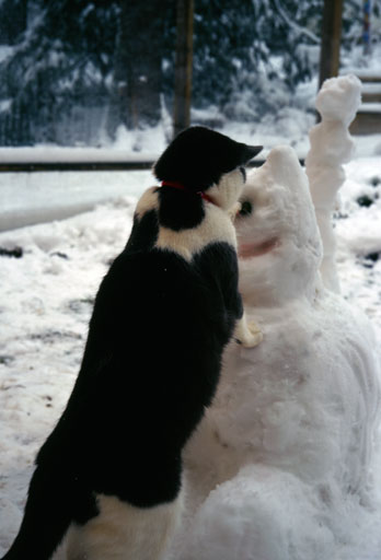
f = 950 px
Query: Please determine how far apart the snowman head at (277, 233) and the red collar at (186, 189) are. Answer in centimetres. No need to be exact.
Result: 16cm
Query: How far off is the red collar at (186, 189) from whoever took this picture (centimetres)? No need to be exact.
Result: 117cm
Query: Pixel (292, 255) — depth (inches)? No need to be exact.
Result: 50in
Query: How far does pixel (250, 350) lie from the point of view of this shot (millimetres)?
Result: 1259mm
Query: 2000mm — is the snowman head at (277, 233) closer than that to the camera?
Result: Yep
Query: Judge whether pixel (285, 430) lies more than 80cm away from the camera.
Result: Yep
